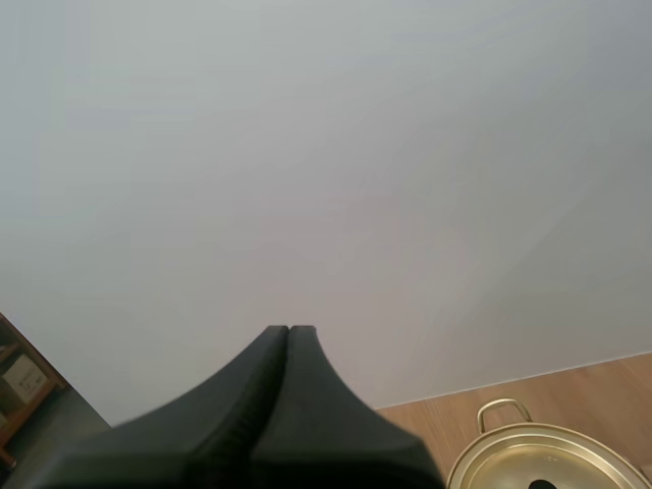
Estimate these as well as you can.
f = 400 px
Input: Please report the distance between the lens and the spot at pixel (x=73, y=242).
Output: 44.3 cm
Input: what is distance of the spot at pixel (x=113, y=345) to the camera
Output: 52.0 cm
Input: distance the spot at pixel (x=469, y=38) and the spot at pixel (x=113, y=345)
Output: 54.6 cm
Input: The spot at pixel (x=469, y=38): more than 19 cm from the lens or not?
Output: Yep
